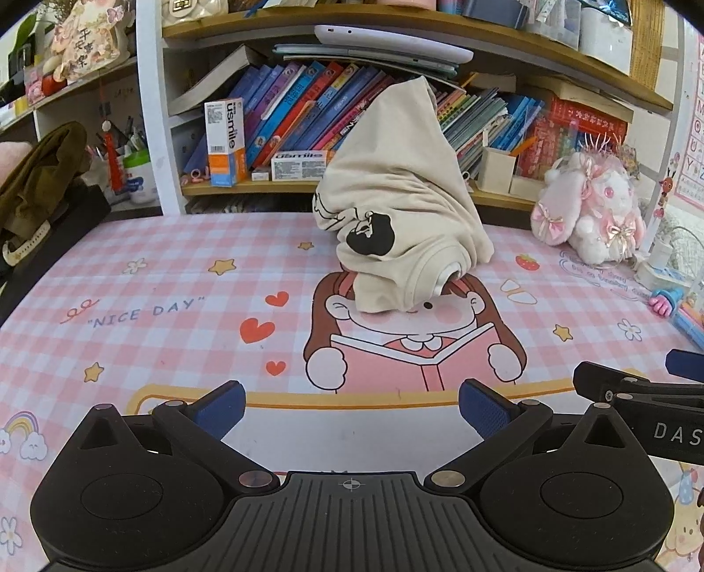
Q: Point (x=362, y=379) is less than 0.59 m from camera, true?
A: yes
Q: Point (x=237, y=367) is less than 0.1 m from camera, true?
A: no
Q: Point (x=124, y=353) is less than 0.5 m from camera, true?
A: yes
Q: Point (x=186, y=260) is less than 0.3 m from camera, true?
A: no
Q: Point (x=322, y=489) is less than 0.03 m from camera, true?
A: no
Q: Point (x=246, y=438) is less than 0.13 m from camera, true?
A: no
